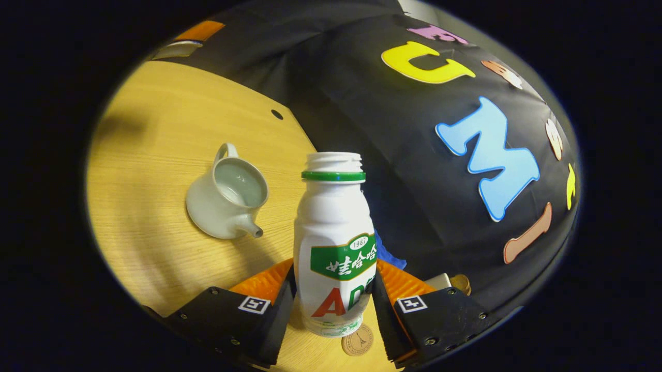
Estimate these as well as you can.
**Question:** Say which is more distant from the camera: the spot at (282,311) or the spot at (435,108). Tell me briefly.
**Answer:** I'd go with the spot at (435,108).

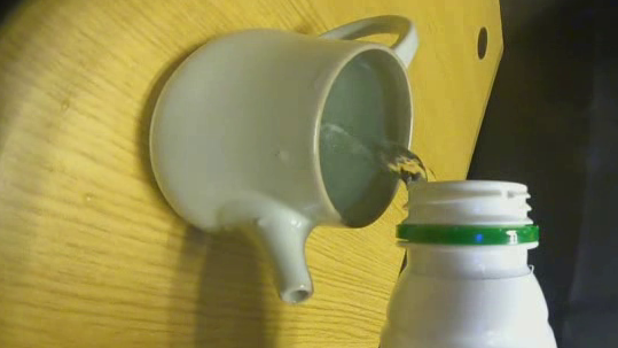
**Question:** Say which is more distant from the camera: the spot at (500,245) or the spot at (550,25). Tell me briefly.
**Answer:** I'd go with the spot at (550,25).

